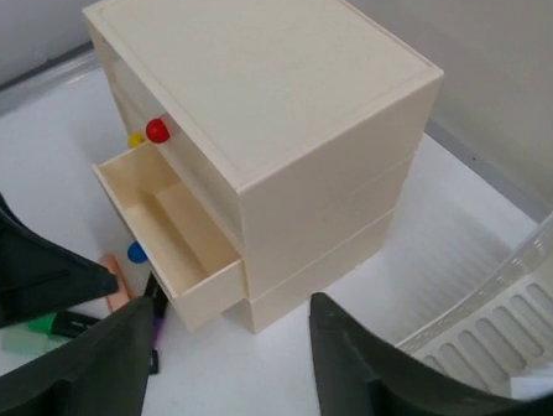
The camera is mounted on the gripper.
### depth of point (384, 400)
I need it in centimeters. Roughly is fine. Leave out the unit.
7

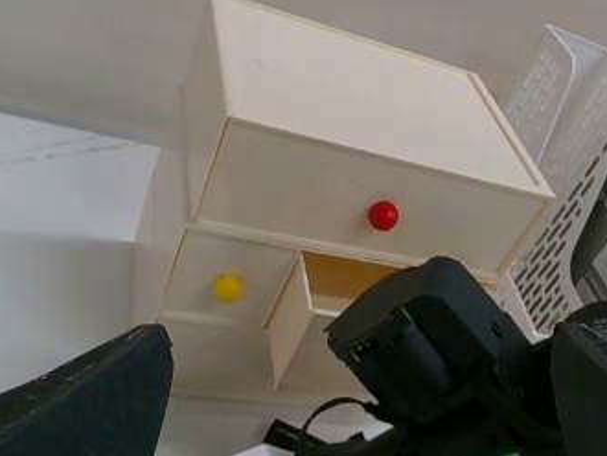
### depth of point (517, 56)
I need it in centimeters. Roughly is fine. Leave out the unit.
80

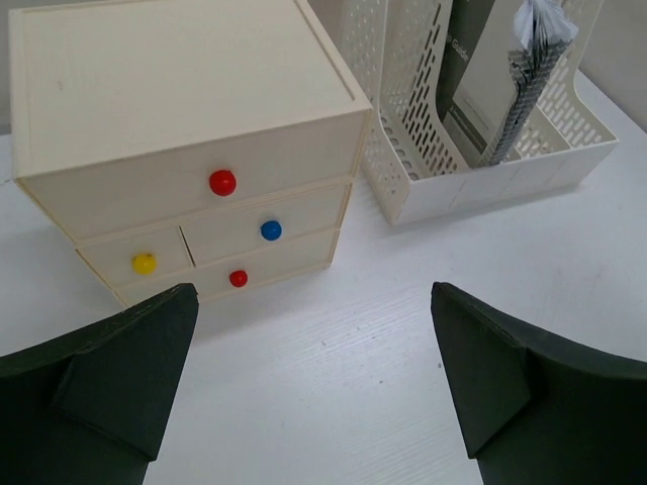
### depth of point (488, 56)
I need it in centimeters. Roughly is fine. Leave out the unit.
42

